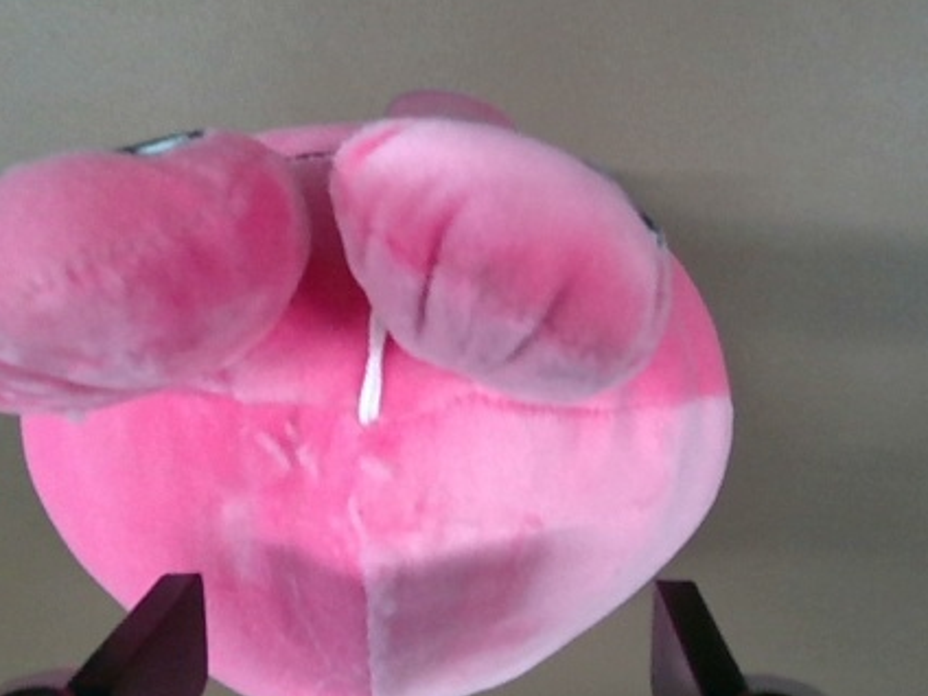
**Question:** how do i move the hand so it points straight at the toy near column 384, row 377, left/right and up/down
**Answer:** Left: 0.8 cm, then up: 4.7 cm

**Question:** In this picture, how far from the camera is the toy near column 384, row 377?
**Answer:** 14.8 cm

